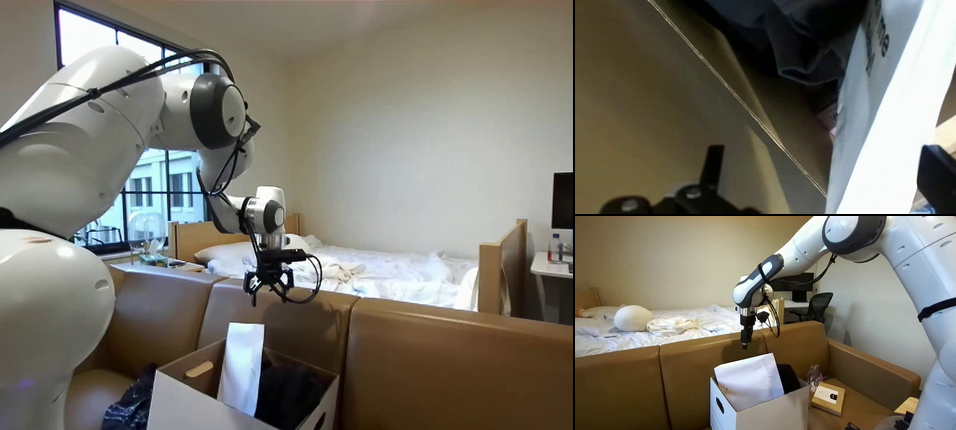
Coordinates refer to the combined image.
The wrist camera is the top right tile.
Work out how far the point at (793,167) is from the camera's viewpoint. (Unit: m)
I'd say 0.369 meters.
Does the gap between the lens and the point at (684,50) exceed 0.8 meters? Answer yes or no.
No.
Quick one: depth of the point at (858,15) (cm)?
The point at (858,15) sits about 34.1 centimeters away.
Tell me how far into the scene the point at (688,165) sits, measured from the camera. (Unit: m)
Approximately 0.275 meters.
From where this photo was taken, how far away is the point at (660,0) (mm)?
Depth: 332 millimeters.
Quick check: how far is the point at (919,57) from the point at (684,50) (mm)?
They're about 219 millimeters apart.
